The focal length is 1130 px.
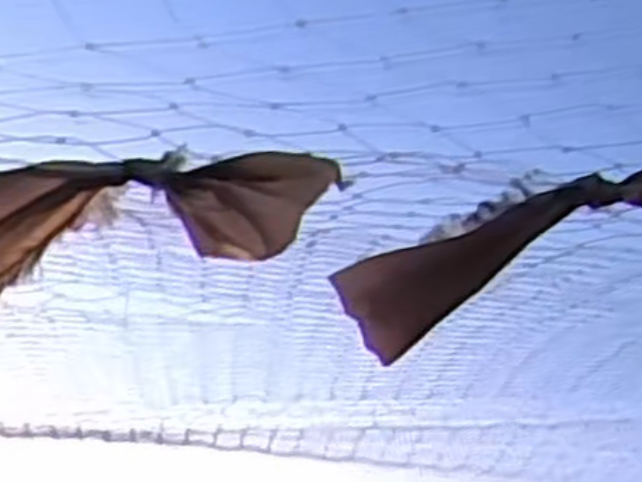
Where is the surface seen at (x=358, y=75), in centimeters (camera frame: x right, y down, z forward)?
(0.8, -3.7, 25.1)

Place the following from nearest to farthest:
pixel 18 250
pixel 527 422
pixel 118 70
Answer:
pixel 118 70 < pixel 18 250 < pixel 527 422

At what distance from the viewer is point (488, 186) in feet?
0.998

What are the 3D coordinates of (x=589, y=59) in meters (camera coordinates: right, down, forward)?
(0.061, -0.041, 0.257)

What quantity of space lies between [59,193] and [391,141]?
0.263 feet

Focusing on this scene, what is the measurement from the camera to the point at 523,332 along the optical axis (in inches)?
21.98

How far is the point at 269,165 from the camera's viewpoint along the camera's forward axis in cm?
25.1

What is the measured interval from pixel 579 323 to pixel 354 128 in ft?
0.990

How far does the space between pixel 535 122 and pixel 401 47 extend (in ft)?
0.149

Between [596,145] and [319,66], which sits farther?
[596,145]

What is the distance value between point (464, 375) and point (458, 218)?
0.378 metres

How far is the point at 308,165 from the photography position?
0.245 m

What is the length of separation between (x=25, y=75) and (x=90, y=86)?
13mm

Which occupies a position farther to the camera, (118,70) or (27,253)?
(27,253)

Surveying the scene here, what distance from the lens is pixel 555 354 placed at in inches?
23.93

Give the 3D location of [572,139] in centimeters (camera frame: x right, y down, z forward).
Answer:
(6.3, -2.5, 28.1)

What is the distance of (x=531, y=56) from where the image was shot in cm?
25.4

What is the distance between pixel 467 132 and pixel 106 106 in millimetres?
87

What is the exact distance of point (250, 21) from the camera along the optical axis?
9.36 inches

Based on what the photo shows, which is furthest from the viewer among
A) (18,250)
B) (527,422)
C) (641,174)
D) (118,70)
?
(527,422)

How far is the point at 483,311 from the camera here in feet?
1.732

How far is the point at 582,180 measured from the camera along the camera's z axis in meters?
0.306

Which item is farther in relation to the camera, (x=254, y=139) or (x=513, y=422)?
(x=513, y=422)
